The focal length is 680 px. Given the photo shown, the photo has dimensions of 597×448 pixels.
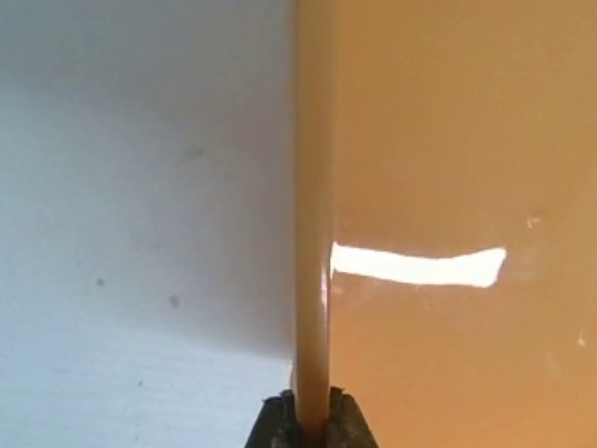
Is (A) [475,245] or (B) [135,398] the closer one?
(A) [475,245]

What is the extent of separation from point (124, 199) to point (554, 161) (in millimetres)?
151

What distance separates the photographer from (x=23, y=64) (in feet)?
0.79

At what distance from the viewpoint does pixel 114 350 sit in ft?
0.86

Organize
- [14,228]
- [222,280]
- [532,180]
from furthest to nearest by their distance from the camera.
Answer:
1. [222,280]
2. [14,228]
3. [532,180]

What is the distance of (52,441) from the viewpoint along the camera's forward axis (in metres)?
0.26

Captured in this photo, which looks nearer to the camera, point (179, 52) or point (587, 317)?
point (587, 317)

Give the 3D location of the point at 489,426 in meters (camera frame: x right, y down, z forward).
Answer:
(0.064, 0.067, 0.221)

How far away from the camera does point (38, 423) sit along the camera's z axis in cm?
25.9

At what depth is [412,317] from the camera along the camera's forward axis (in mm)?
205

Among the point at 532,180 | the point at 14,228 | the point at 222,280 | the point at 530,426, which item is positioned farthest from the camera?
the point at 222,280

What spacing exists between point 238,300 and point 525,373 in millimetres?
112

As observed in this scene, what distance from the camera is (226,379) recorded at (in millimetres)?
274

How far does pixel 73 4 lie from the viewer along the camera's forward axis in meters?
0.24

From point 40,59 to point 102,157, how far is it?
4.0cm

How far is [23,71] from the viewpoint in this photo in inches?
9.52

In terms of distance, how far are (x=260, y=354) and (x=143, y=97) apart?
11.1 cm

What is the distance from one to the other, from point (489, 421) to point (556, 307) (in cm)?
4.3

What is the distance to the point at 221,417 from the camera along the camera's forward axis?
0.904 feet

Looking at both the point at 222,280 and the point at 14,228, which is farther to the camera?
the point at 222,280

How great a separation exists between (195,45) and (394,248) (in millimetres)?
113

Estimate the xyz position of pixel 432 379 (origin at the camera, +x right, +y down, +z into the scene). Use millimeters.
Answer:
(43, 50, 212)

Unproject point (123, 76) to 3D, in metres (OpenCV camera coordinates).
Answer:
(-0.064, -0.053, 0.250)
